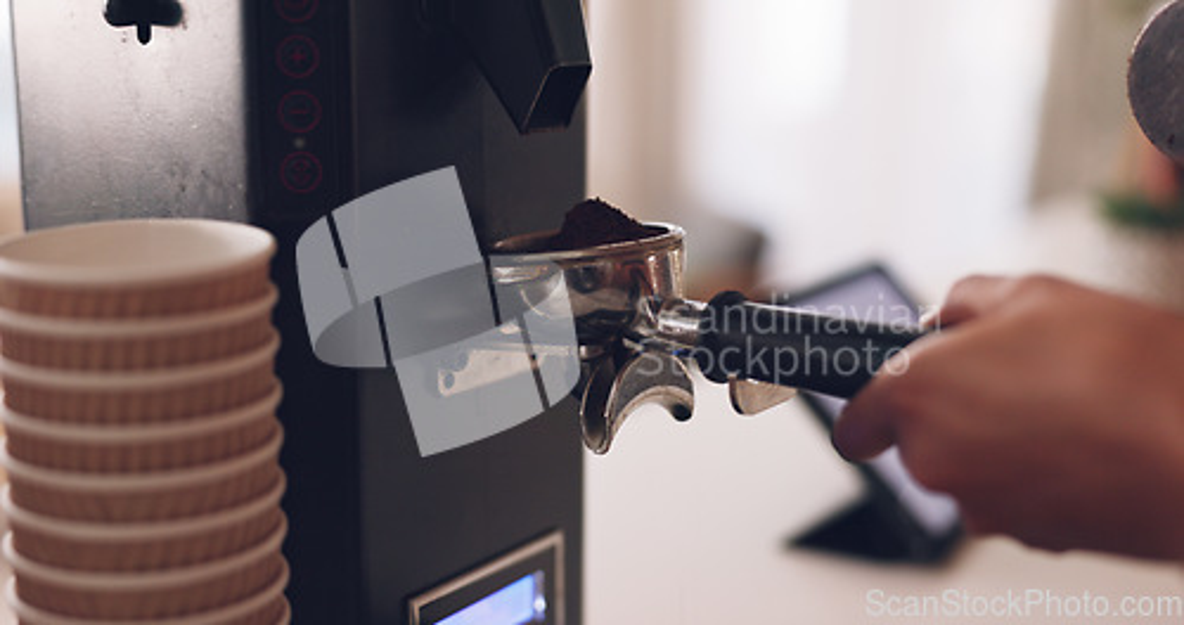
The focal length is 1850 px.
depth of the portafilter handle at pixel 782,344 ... 27.2 inches
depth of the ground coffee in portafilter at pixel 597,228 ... 29.7 inches
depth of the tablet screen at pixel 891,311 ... 42.8 inches
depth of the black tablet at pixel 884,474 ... 42.6 inches
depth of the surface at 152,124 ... 30.3 inches
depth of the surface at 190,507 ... 25.0 inches
